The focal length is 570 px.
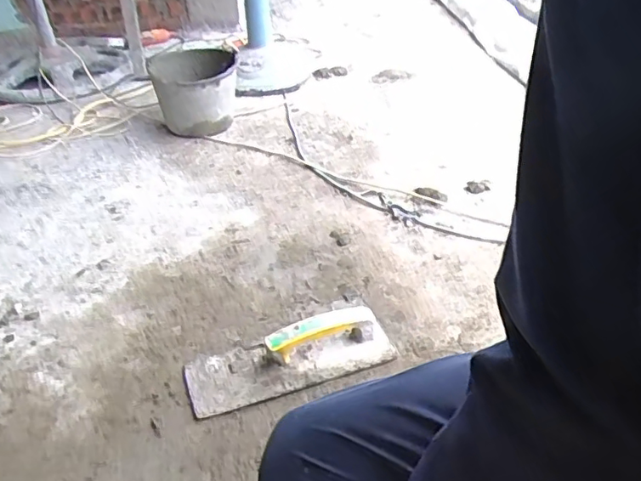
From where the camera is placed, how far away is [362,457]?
43.8 centimetres

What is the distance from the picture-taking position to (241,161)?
1419 millimetres

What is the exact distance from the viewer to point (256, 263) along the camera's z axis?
1043 millimetres

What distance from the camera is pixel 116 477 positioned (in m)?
0.687

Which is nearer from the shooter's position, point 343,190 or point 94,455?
point 94,455

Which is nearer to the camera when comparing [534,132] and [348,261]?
[534,132]

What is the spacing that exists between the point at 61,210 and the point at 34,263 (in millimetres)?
218

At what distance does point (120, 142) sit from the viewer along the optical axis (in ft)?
5.152

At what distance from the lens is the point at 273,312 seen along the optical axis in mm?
919

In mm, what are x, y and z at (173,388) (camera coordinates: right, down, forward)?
(-210, 212, 809)

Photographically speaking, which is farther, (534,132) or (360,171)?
(360,171)

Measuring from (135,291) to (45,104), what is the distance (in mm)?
1159

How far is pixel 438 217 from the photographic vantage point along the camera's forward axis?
1.117 meters

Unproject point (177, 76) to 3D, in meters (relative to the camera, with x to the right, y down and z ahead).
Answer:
(-0.385, -0.440, 1.520)

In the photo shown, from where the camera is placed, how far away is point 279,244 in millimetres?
1083

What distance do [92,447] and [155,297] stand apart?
0.988 ft

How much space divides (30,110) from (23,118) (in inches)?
3.25

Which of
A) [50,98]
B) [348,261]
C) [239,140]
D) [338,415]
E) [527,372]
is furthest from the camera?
[50,98]

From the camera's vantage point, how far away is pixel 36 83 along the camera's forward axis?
1.921m

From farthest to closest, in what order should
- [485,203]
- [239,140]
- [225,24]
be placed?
[225,24] > [239,140] > [485,203]

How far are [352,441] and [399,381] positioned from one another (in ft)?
0.213

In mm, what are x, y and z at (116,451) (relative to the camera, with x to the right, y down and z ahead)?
(-263, 272, 728)

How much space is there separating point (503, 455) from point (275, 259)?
0.755 meters
